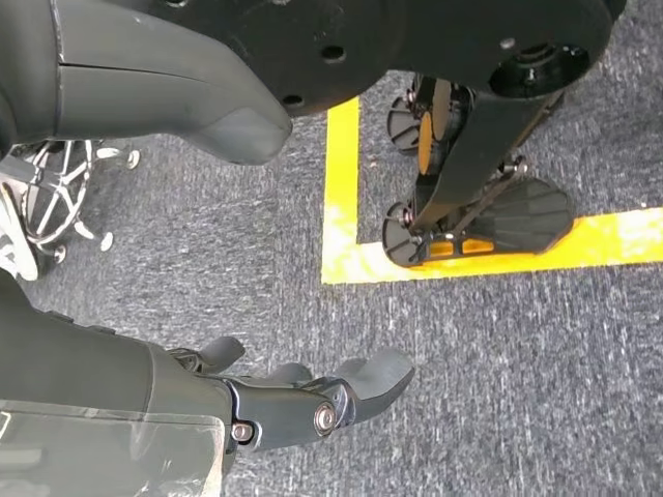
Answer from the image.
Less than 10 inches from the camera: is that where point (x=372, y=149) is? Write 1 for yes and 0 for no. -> 0
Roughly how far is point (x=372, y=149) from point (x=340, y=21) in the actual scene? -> 26.9 inches
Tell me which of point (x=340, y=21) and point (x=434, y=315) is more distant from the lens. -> point (x=434, y=315)
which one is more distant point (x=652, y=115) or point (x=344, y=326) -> point (x=344, y=326)
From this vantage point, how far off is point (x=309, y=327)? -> 31.8 inches
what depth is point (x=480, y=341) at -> 26.0 inches
